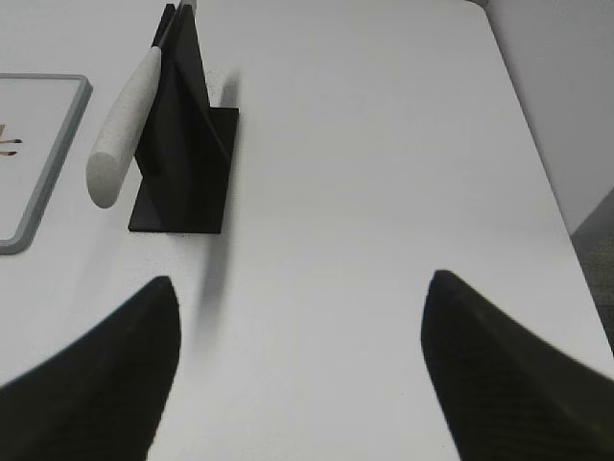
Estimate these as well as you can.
Query: What is the depth value of the stand near [188, 143]? I need it in centimeters.
Result: 40.1 centimetres
Query: How much is the distance from the point at [423, 104] to the point at [341, 351]? I need it in centimeters.
Result: 29.2 centimetres
Query: quick q: the point at [574, 203] farther from cam than the point at [455, 290]?
Result: Yes
Query: Find the real distance, not the image one, between the stand near [188, 143] and the point at [592, 352]. I need it in centimeters.
Result: 35.8 centimetres
Query: I want to know how far the point at [423, 104] is from the camera. I need it in centimeters.
Result: 51.2 centimetres
